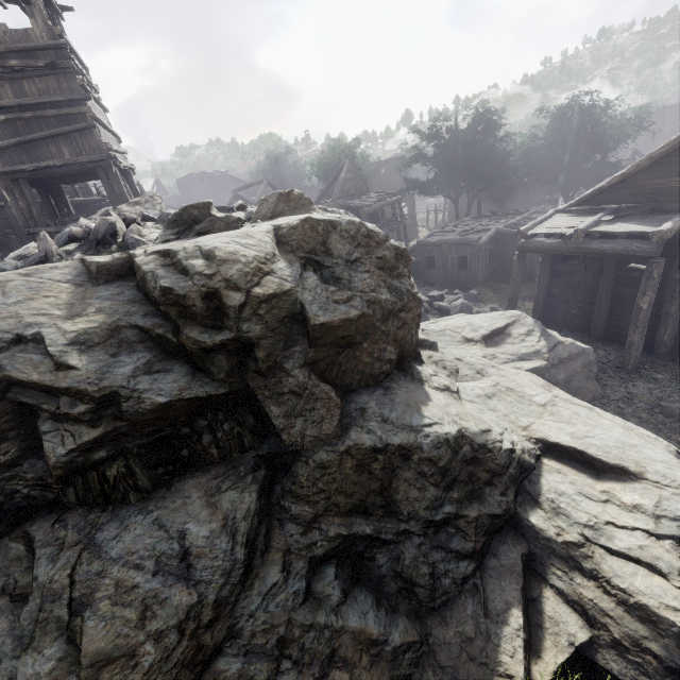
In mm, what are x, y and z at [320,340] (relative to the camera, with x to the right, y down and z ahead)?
(-336, 9, 5812)

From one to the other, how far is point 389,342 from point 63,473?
5924mm

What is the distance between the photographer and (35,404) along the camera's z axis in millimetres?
4898

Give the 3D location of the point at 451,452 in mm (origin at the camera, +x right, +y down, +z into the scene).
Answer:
(1921, 1939, 5883)

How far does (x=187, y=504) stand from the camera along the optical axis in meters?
5.06

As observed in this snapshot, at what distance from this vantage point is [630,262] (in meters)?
12.9

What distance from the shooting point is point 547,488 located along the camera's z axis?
6.37 meters

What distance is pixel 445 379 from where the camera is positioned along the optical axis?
30.4 feet

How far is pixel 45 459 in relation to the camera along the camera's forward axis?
5137 millimetres

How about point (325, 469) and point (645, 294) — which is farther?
point (645, 294)

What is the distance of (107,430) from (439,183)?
3852 cm

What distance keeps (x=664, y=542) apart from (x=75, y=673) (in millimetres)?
8049

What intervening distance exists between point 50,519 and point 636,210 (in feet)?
57.6

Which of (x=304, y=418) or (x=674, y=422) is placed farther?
(x=674, y=422)

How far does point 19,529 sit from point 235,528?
330cm

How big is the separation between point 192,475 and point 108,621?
1.92 metres

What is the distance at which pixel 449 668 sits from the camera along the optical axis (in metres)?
4.66

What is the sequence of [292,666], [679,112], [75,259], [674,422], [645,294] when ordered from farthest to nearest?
[679,112], [645,294], [674,422], [75,259], [292,666]

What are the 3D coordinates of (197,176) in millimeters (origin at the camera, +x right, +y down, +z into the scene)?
(-26729, -30505, 63594)

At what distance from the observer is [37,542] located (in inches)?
189

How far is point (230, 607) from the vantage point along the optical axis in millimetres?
4422

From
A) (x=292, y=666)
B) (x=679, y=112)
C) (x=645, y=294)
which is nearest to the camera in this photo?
(x=292, y=666)

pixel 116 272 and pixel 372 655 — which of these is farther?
pixel 116 272
